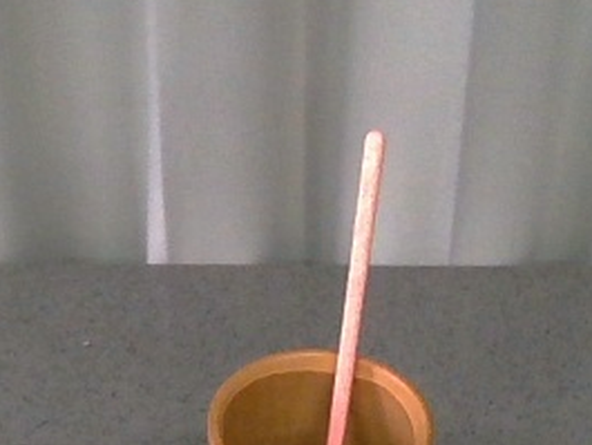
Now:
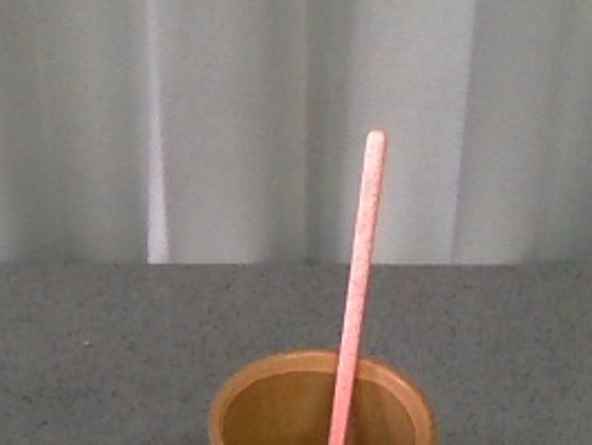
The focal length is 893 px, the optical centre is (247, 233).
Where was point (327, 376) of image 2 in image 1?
[325, 376]
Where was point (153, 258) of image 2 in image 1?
[152, 259]
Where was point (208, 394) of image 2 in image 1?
[207, 394]
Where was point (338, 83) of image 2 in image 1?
[337, 84]
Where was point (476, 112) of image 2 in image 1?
[475, 113]
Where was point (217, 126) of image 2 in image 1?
[216, 127]
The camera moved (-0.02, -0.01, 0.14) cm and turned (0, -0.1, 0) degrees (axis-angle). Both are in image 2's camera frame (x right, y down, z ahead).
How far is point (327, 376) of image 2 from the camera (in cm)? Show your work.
Same point in image 1: (325, 376)
Lens distortion: small
With the camera's turn undone = (325, 376) rotated by (0, 0.1, 0) degrees = (327, 376)
Shift in x = 327 - 327 = 0 px, too small to triangulate
Depth ≈ 35.6 cm
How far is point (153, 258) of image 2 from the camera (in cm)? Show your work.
Same point in image 1: (152, 259)
Lens distortion: small
With the camera's turn undone = (152, 259) rotated by (0, 0.1, 0) degrees = (154, 259)
Shift in x = 154 - 153 = 1 px, too small to triangulate
Depth ≈ 67.7 cm
